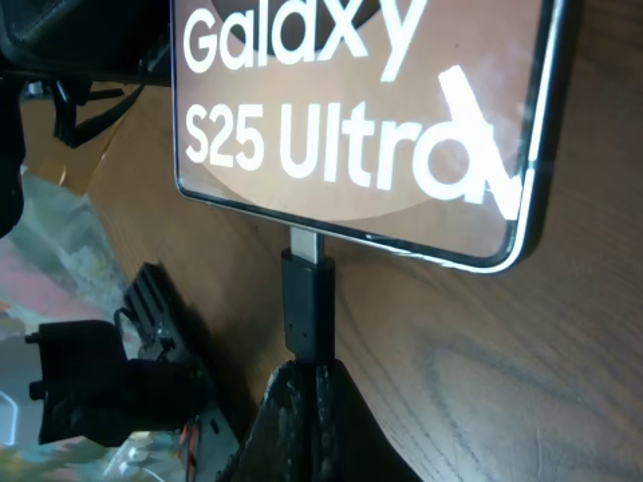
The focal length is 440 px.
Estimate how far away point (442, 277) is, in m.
0.316
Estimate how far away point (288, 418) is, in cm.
6.9
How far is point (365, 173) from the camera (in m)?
0.072
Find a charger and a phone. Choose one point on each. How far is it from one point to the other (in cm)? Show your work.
Charger: pixel (308, 307), depth ≈ 9.0 cm
Phone: pixel (358, 121), depth ≈ 7.1 cm
Offset in the image plane ≈ 3.4 cm
Depth offset = 9.0 - 7.1 = 1.9 cm
Distance = √(offset in the image plane² + depth offset²) = √(3.4² + 1.9²) = 3.9 cm
